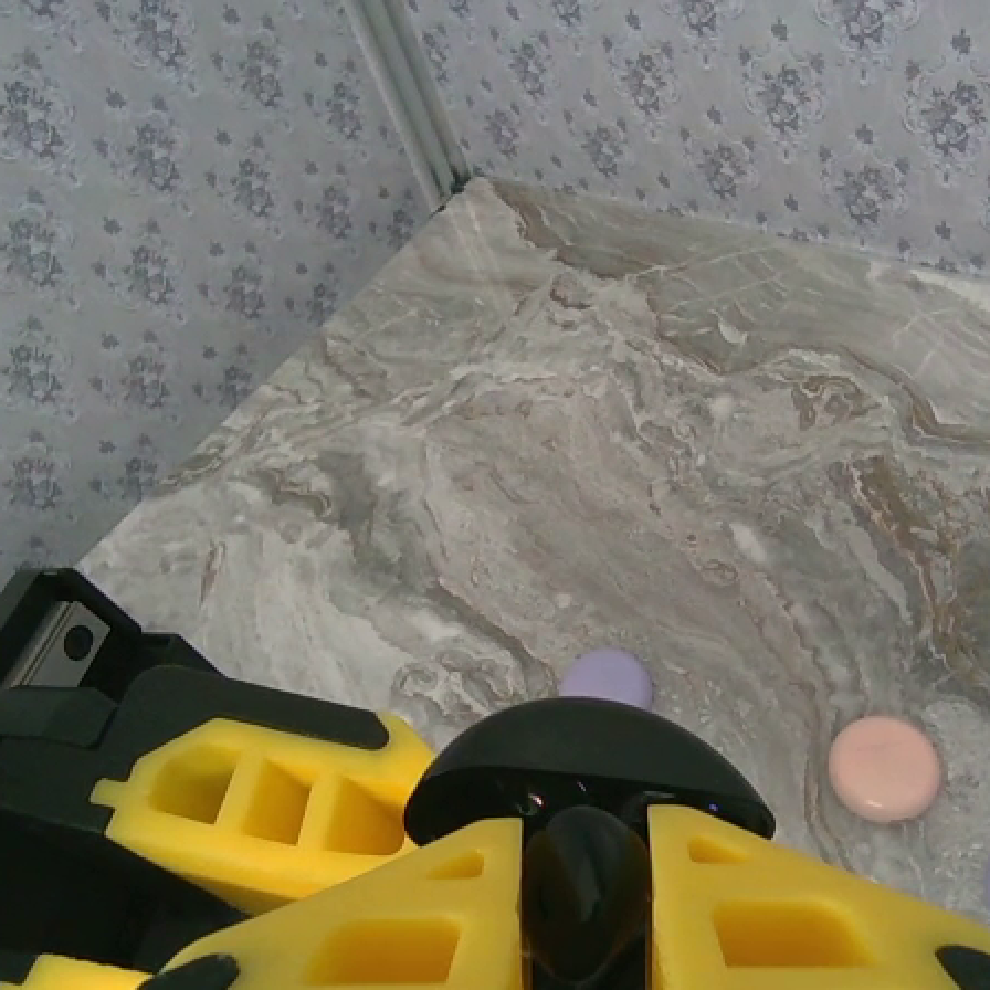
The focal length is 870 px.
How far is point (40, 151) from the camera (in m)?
0.589
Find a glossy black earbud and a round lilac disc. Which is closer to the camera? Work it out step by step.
Glossy black earbud: pixel (584, 896), depth ≈ 8.1 cm
Round lilac disc: pixel (606, 672), depth ≈ 46.1 cm
Comparison: 8.1 < 46.1
Closer: glossy black earbud
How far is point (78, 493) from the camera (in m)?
0.697
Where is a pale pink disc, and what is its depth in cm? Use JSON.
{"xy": [885, 770], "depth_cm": 39.7}
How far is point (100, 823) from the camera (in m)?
0.127
